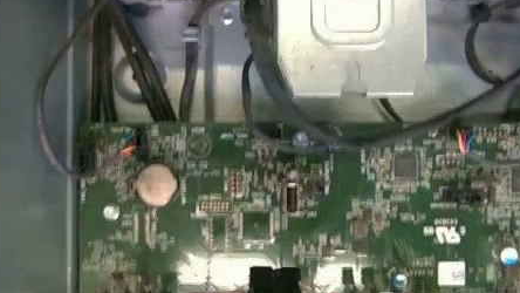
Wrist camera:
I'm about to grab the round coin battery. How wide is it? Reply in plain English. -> The width across the round coin battery works out to 0.8 inches.
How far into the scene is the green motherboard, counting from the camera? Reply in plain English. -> From the viewpoint of this photo, the green motherboard is 9.0 inches away.
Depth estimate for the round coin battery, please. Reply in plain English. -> The camera is separated from the round coin battery by 8.8 inches.
